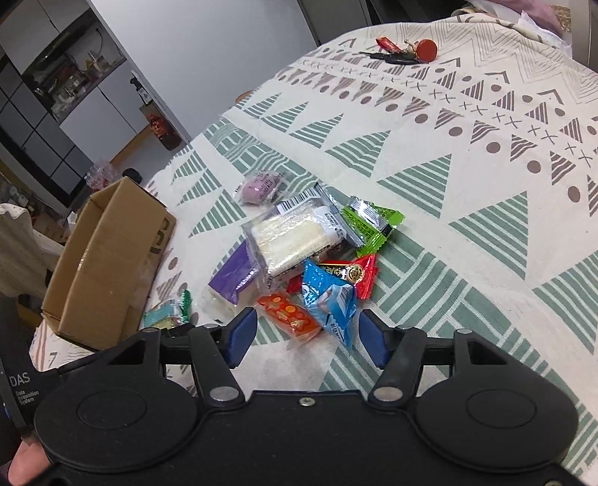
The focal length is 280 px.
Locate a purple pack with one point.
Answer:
[234,277]

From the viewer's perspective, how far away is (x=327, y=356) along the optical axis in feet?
0.61

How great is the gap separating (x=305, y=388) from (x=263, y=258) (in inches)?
3.92

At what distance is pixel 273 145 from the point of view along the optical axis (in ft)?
1.20

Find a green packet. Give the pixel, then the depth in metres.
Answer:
(370,221), 0.204 metres

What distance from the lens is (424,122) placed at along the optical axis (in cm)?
27.6

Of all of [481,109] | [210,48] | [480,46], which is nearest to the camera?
[481,109]

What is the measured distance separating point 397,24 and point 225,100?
114.6cm

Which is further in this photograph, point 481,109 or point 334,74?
point 334,74

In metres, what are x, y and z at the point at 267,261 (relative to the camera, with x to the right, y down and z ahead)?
(-0.028, 0.012, 0.202)

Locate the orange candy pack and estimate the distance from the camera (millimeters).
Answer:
[292, 316], 194 millimeters

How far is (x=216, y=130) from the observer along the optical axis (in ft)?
1.54

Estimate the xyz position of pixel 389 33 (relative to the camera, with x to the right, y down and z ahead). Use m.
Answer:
(0.168, -0.430, 0.424)

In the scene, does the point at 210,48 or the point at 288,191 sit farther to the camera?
the point at 210,48

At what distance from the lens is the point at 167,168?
47.5 cm

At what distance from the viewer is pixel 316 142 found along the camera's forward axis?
0.33 metres

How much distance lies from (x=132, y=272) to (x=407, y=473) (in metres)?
0.33

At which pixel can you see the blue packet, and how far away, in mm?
(329, 299), 168 mm

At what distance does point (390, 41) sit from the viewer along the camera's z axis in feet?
1.33

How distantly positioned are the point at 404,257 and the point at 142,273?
289 mm

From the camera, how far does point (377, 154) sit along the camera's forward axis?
0.906 feet
